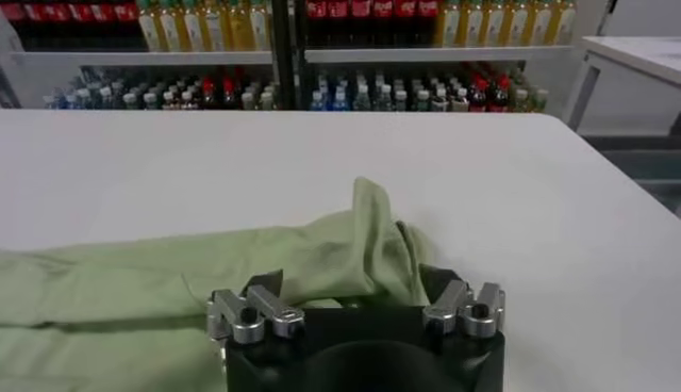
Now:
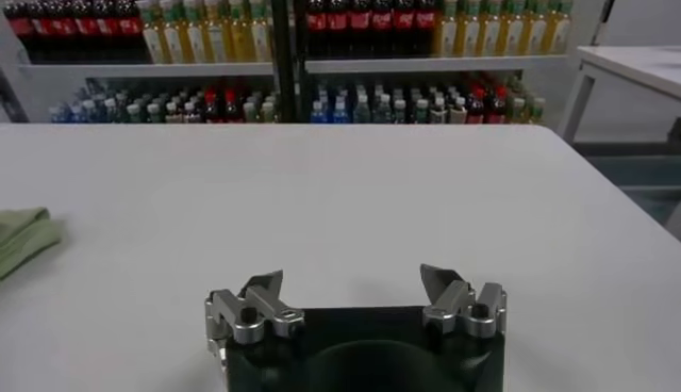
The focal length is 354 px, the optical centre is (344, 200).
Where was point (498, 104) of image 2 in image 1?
[500, 96]
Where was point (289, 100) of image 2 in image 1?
[289, 90]
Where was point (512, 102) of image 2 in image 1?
[515, 94]
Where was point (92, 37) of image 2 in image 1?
[86, 24]
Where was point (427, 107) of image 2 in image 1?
[428, 98]
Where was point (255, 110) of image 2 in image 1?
[254, 100]
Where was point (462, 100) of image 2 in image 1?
[464, 91]
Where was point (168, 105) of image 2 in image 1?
[165, 95]
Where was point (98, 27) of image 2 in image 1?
[92, 13]
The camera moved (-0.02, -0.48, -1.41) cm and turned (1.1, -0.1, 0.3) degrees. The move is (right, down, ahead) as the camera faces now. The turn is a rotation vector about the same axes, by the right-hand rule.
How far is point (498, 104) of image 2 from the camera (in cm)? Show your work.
Same point in image 1: (500, 96)
Lens distortion: small
Without the rotation = (500, 96) rotated by (-1.1, 0.1, -0.3) degrees = (499, 102)
Shift in y = 102 - 104 = -2 px, too small to triangulate
Depth ≈ 124.1 cm
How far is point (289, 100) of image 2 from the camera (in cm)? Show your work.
Same point in image 1: (289, 90)
Lens distortion: small
Without the rotation = (289, 90) rotated by (-1.1, 0.1, -0.3) degrees = (289, 98)
Shift in y = 98 - 100 = -2 px, too small to triangulate
Depth ≈ 115.8 cm
